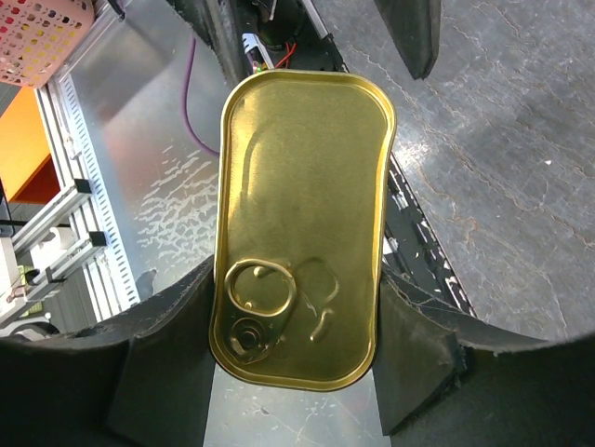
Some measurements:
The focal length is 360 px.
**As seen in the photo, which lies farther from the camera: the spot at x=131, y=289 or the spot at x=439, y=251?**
The spot at x=131, y=289.

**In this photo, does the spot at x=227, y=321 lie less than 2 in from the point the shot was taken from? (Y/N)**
N.

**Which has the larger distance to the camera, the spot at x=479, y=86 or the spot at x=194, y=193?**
The spot at x=194, y=193.

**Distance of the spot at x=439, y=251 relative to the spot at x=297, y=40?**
About 12.4 in.

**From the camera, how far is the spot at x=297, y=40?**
About 18.2 in.

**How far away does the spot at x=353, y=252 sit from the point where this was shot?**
About 4.5 in.

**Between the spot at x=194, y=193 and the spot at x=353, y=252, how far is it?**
About 18.6 in.

